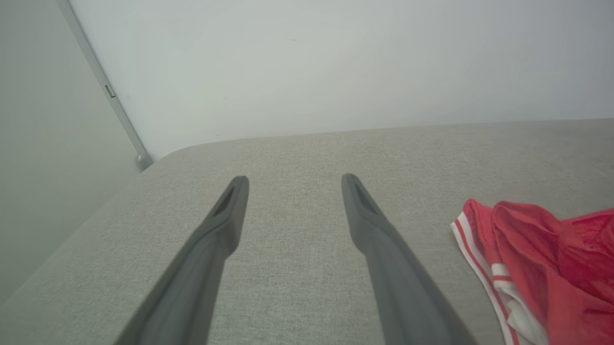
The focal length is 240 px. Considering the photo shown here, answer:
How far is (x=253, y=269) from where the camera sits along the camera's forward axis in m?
0.22

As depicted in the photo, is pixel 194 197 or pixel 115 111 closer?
pixel 194 197

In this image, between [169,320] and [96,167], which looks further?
[96,167]

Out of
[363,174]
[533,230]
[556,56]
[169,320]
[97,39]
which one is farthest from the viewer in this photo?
[97,39]

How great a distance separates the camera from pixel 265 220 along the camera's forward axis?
270 millimetres

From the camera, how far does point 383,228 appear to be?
7.4 cm

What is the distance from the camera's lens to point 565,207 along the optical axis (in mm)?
227

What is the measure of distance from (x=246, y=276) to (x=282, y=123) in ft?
1.70

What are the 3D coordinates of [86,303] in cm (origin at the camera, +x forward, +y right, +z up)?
(21.4, -21.4, -13.5)

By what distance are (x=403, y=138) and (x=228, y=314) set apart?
0.36m

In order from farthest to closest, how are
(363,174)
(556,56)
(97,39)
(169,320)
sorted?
(97,39)
(556,56)
(363,174)
(169,320)

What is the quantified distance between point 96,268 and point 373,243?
1.063ft

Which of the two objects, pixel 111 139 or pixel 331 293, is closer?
pixel 331 293

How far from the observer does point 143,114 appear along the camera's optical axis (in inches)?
28.52

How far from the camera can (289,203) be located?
0.29m

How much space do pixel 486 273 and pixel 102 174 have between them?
88.0 cm

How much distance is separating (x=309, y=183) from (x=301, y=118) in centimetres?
38.2

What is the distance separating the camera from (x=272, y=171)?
357 millimetres

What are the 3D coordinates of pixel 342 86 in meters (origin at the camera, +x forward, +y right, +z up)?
(0.603, 0.092, 0.204)

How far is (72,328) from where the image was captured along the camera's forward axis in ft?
0.64

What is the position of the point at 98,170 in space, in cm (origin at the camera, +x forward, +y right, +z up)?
(64.7, -59.5, -1.5)

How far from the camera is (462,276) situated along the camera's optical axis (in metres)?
0.19

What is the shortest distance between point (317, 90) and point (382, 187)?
0.40m
